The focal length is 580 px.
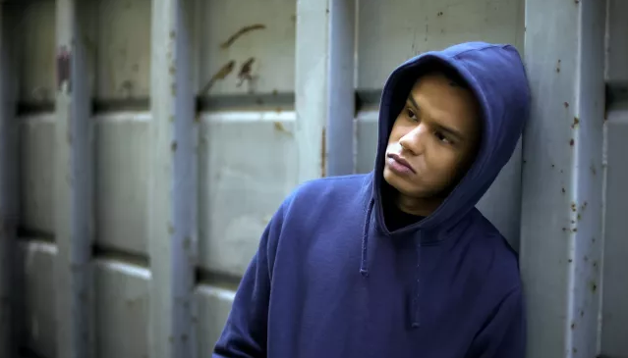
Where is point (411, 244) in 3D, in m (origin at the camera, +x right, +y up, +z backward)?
(0.19, -0.13, -1.16)

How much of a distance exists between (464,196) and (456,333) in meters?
0.27

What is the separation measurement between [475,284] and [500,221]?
0.77 ft

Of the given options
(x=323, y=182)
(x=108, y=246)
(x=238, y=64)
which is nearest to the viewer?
(x=323, y=182)

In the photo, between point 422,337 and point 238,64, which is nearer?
point 422,337

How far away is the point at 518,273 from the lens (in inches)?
46.2

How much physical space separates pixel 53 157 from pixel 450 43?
185cm

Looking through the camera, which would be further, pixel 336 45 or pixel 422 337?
pixel 336 45

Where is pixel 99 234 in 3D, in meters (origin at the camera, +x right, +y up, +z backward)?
(-0.87, -0.23, -2.35)

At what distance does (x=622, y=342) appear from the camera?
46.8 inches

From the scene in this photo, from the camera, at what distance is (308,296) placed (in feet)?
4.13

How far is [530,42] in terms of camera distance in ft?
3.92

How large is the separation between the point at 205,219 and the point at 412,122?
3.36 feet

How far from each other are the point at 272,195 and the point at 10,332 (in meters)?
1.68

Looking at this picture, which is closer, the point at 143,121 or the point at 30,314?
the point at 143,121

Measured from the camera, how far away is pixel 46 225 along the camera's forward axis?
255cm

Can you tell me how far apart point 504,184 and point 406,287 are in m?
0.35

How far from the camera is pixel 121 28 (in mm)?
2212

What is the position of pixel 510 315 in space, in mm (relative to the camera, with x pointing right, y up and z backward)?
(385, -267, -1129)

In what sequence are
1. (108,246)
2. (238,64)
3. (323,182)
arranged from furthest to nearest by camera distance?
(108,246) → (238,64) → (323,182)

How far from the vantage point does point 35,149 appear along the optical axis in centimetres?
260

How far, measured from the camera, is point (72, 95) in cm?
227

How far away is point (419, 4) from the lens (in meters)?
1.42
